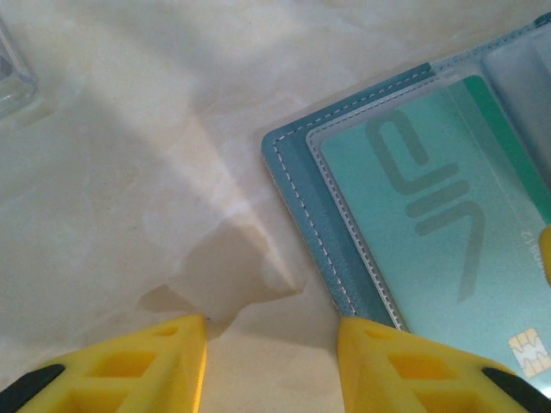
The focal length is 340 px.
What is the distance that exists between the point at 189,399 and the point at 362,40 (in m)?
0.117

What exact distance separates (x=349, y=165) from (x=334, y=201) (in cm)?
1.1

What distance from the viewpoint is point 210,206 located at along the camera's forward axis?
0.102 meters

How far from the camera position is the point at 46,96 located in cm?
10.6

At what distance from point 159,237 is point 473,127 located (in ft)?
0.324

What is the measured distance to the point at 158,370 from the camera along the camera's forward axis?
0.205ft

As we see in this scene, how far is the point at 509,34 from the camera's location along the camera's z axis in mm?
113

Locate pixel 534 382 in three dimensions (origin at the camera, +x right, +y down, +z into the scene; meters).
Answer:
(0.070, 0.046, 0.088)

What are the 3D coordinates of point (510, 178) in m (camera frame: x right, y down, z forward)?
(0.070, -0.009, 0.097)

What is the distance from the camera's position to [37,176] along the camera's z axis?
10.2 centimetres

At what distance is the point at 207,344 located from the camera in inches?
3.68

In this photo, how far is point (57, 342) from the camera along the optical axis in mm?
94

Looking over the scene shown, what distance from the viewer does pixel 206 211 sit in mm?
101

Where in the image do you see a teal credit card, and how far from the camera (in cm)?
(430, 224), 9.4 cm

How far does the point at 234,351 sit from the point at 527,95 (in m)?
0.116
